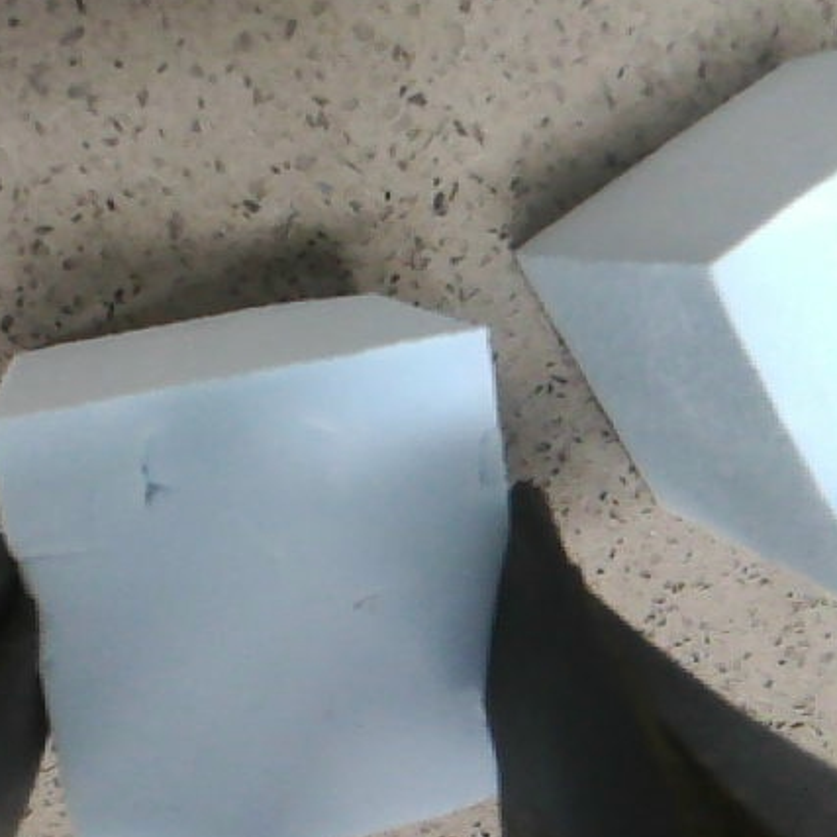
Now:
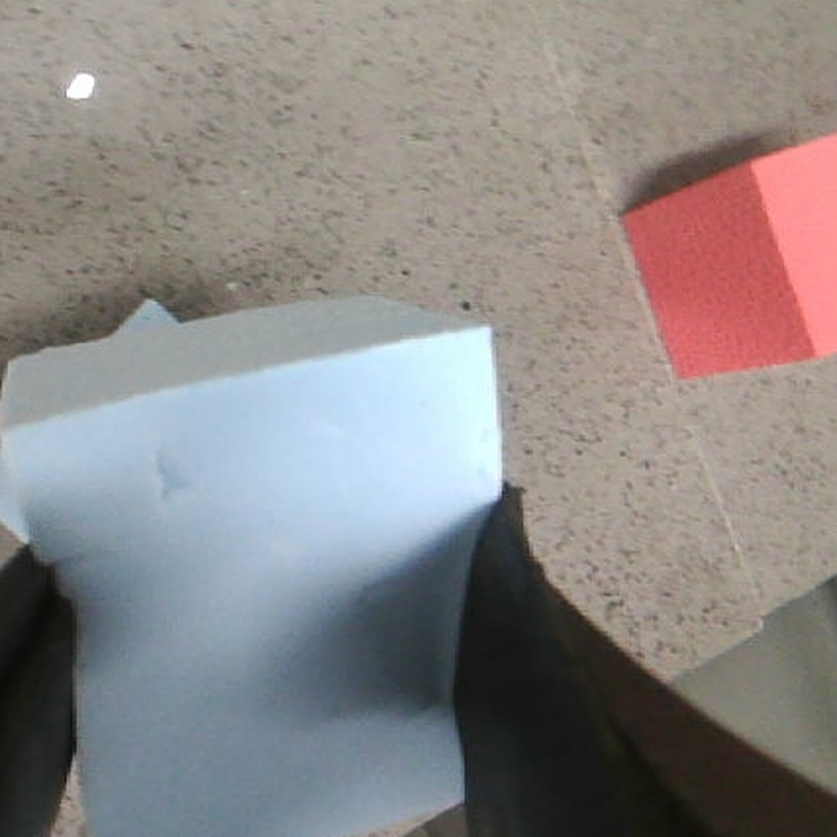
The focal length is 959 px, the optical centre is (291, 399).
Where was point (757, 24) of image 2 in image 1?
out of view
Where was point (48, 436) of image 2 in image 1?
moved
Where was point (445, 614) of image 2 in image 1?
moved
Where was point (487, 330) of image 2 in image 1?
moved
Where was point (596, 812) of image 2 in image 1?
on the gripper
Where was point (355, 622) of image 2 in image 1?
moved
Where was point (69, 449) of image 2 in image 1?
moved
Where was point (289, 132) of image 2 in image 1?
out of view
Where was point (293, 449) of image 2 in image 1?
moved
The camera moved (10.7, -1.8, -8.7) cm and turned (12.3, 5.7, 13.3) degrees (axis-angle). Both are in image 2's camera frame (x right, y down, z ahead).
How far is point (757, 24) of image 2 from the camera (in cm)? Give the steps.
In image 1: out of view, so can't triangulate
Depth ≈ 35.5 cm
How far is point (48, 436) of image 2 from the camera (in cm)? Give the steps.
In image 1: it moved, so can't triangulate
Depth ≈ 10.1 cm
